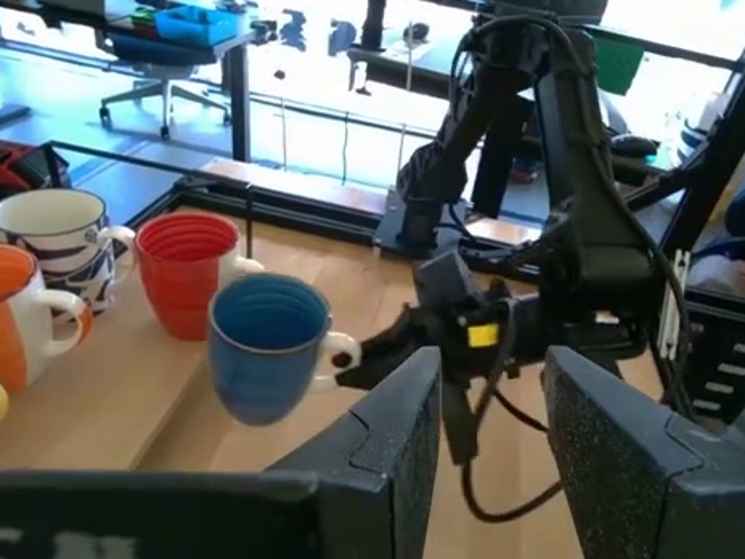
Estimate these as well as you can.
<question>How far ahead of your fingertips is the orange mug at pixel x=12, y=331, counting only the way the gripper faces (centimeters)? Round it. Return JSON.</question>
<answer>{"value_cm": 25}</answer>
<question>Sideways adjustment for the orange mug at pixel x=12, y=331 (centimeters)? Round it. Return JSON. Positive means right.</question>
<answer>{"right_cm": -33}</answer>
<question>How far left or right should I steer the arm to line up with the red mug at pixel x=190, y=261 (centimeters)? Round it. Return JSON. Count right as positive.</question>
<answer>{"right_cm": -23}</answer>
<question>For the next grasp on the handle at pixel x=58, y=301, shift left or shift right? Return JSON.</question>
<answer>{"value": "left"}</answer>
